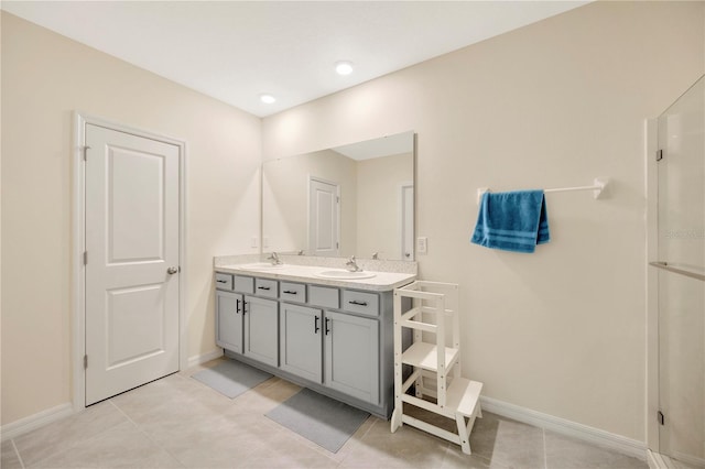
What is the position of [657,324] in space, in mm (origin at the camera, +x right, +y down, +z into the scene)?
(1614, 476, 1529)

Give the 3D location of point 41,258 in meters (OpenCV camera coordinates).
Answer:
(-1.99, 0.15, 1.84)

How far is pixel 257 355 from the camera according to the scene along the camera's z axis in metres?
2.47

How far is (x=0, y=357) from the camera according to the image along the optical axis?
1.70 metres

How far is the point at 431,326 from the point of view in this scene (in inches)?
65.9

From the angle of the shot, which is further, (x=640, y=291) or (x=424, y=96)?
(x=424, y=96)

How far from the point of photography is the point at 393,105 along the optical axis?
2348mm

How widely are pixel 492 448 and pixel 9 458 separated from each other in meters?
2.64

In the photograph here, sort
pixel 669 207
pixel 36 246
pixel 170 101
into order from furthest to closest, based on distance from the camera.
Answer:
1. pixel 170 101
2. pixel 36 246
3. pixel 669 207

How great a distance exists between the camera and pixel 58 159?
1905mm

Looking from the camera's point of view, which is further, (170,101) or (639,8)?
(170,101)

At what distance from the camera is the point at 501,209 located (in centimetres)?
187

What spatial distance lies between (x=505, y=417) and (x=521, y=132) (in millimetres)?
1869

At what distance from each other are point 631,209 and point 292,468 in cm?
228

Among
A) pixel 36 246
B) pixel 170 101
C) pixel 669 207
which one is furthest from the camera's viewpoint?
pixel 170 101

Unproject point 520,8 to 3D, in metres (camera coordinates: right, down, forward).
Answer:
(0.99, -1.34, 1.70)

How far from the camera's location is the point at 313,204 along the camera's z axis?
9.09ft

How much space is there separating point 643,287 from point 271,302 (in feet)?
7.87

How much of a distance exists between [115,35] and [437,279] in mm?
2796

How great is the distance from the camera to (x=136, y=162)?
2273 mm

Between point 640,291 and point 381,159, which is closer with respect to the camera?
point 640,291

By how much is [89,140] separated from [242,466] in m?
2.32

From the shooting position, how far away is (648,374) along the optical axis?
1550 millimetres
